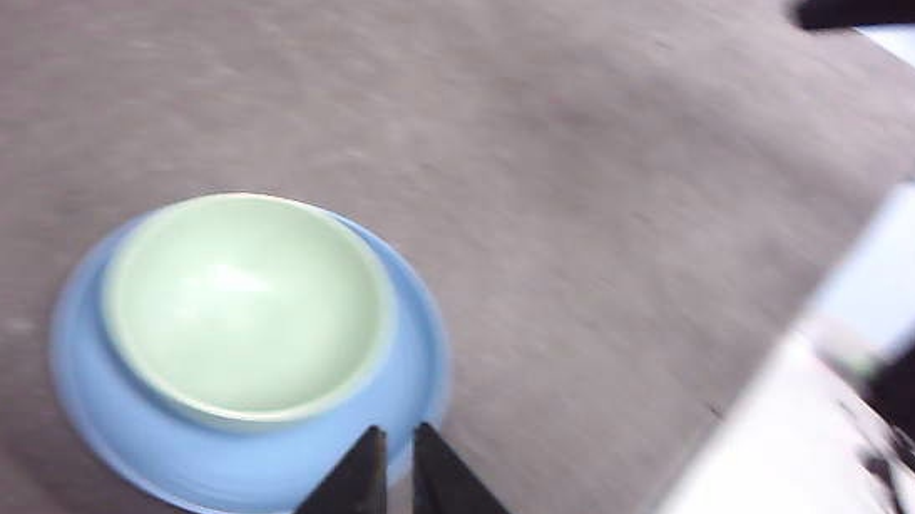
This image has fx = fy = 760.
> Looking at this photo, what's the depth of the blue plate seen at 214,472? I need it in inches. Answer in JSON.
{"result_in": 14.6}
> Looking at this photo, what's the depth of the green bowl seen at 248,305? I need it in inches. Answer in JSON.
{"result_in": 17.0}
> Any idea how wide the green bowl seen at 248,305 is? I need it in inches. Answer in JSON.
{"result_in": 5.3}
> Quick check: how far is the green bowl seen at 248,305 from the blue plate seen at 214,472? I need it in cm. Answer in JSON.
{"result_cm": 9.9}
